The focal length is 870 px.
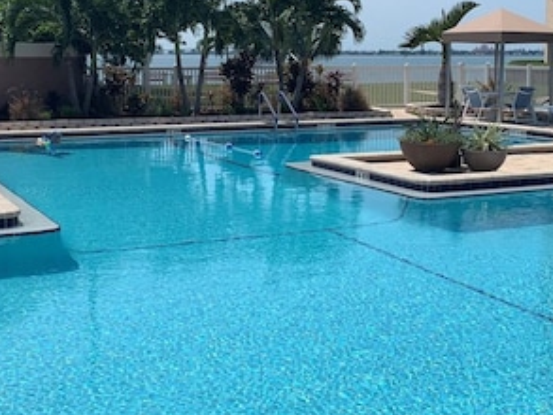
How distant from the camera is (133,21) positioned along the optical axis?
63.1 ft

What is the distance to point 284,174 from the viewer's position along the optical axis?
13.3m

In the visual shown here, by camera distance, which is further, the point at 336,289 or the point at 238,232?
the point at 238,232

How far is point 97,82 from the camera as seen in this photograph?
2002 cm

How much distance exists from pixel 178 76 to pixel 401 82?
6917 mm

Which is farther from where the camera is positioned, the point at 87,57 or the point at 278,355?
the point at 87,57

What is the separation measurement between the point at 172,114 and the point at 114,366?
15940 mm

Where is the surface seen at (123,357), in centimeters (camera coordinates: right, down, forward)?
(-95, 92, 551)

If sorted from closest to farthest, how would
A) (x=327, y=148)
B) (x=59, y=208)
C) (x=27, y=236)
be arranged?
(x=27, y=236)
(x=59, y=208)
(x=327, y=148)

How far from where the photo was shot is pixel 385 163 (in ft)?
43.2

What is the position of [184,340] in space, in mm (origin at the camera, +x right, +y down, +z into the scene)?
(-608, 862, 5849)

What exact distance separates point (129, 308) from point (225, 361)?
1.33 m

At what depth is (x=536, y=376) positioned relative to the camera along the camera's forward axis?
521cm

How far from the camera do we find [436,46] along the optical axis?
78.6ft

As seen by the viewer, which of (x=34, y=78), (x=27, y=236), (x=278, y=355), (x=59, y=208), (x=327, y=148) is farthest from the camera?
(x=34, y=78)

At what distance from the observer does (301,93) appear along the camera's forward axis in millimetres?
21889

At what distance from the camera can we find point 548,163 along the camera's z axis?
13.1 meters

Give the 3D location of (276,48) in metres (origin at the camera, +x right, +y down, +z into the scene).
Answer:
(0.00, -3.85, 20.68)

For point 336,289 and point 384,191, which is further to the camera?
point 384,191

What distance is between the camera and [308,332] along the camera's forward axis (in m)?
6.03

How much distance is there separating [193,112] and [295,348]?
51.6 feet

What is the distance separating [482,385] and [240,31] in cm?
1628

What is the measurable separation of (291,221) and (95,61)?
1111cm
